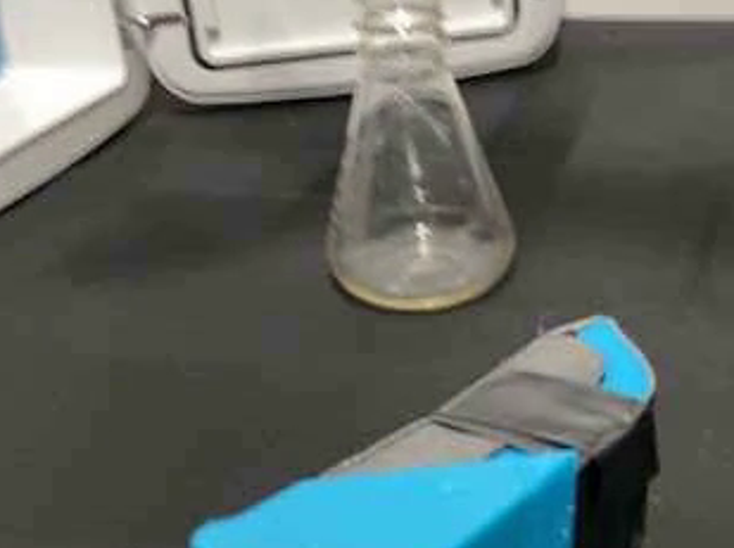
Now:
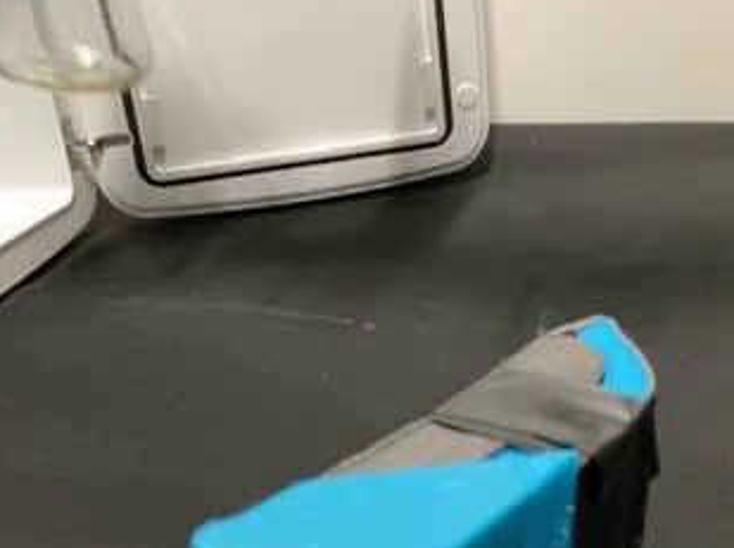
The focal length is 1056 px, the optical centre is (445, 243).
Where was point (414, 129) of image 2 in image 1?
[480, 18]
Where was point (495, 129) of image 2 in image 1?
[565, 21]
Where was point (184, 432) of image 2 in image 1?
[238, 321]
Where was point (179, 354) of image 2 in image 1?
[233, 242]
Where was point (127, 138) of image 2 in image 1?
[180, 18]
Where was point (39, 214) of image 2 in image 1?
[90, 95]
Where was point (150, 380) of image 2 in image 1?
[204, 267]
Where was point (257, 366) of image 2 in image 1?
[314, 257]
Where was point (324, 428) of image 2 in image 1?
[383, 322]
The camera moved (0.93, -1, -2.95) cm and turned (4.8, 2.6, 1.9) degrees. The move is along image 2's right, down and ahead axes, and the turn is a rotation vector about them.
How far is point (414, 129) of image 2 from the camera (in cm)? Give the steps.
Same point in image 1: (480, 18)
Lens distortion: small
Corrected for the turn = (480, 18) rotated by (-4.8, -2.6, -1.9) degrees = (426, 109)
Disparity in y = 109 - 129 = -20 px
Pixels from centre = 109 - 243 = -134 px
Depth = (focal length * move down - pixels from centre * move ahead) / disparity = (1056 * (-1) - (-134) * (-2.95)) / (-20) = (-1056 - 395.3) / (-20) = -1451.3 / (-20) = 72.6 cm
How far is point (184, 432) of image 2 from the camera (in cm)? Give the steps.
Same point in image 1: (238, 321)
Lens distortion: small
Corrected for the turn = (238, 321) rotated by (-4.8, -2.6, -1.9) degrees = (190, 420)
Disparity in y = 420 - 432 = -12 px
Pixels from centre = 420 - 243 = 177 px
Depth = (focal length * move down - pixels from centre * move ahead) / disparity = (1056 * (-1) - 177 * (-2.95)) / (-12) = (-1056 - (-522.15)) / (-12) = -533.85 / (-12) = 44.5 cm
